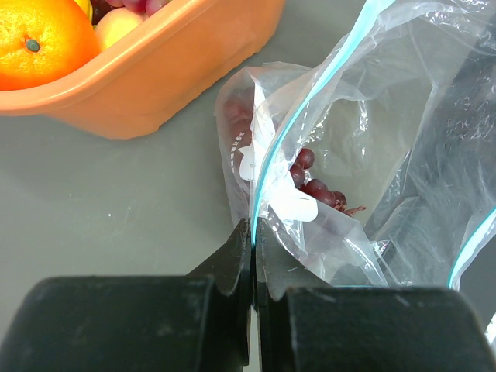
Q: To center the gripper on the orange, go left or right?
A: left
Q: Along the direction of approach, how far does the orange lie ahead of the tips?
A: about 92 mm
